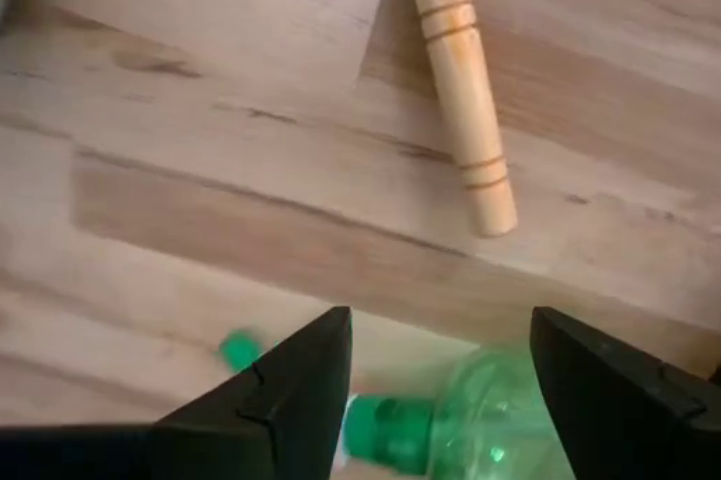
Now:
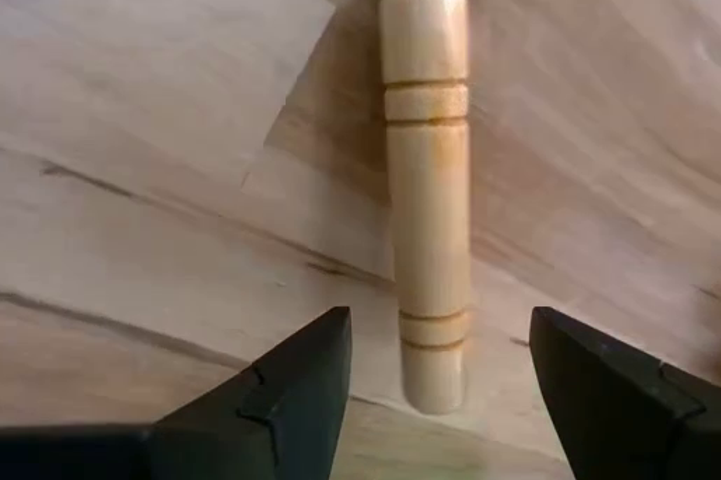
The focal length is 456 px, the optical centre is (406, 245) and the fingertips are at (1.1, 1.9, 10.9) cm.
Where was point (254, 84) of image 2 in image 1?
[345, 38]
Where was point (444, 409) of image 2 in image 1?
[494, 232]
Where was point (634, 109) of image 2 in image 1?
out of view
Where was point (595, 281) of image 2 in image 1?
[633, 139]
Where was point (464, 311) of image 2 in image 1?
[497, 159]
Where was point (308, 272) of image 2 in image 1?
[401, 157]
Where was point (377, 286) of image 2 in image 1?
[449, 161]
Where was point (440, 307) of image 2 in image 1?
[477, 156]
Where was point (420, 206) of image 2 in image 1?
[453, 88]
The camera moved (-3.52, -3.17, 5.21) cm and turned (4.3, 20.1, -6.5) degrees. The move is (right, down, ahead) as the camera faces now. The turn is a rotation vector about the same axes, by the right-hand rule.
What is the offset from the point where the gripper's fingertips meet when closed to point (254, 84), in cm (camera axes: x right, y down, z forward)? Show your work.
Match in image 1: (345, 38)
Lens distortion: small
With the camera's turn undone = (345, 38) rotated by (-4.3, -20.1, 6.5) degrees = (197, 43)
Parallax in x = 197 - 254 = -57 px
Pixels from centre = 197 - 406 = -209 px
Depth = (focal length · move right - pixels from centre · move ahead) / parallax = (456 · (-3.52) - (-209) · 5.21) / (-57) = (-1605.12 - (-1088.89)) / (-57) = -516.23 / (-57) = 9.1 cm
Right of the camera = (x - centre x) · depth / focal length = (254 - 406) · 9.1 / 456 = -3.0 cm
Down from the camera = (y - centre y) · depth / focal length = (84 - 245) · 9.1 / 456 = -3.2 cm
Offset = (right, down, depth) - fingertips = (-3.0, -3.2, 9.1) - (1.1, 1.9, 10.9) = (-4.1, -5.1, -1.8) cm
If I closed now, would that point be between the fingertips? no
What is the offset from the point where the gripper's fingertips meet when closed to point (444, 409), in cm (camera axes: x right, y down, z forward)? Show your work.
Match in image 1: (494, 232)
Lens distortion: small
With the camera's turn undone = (494, 232) rotated by (-4.3, -20.1, 6.5) degrees = (332, 267)
Parallax in y = 267 - 409 = -142 px
Pixels from centre = 267 - 245 = 22 px
Depth = (focal length · move down - pixels from centre · move ahead) / parallax = (456 · (-3.17) - 22 · 5.21) / (-142) = (-1445.52 - 114.62) / (-142) = -1560.14 / (-142) = 11.0 cm
Right of the camera = (x - centre x) · depth / focal length = (444 - 406) · 11.0 / 456 = 0.9 cm
Down from the camera = (y - centre y) · depth / focal length = (409 - 245) · 11.0 / 456 = 4.0 cm
Offset = (right, down, depth) - fingertips = (0.9, 4.0, 11.0) - (1.1, 1.9, 10.9) = (-0.2, 2.1, 0.1) cm
If I closed now, would that point be between the fingertips? no
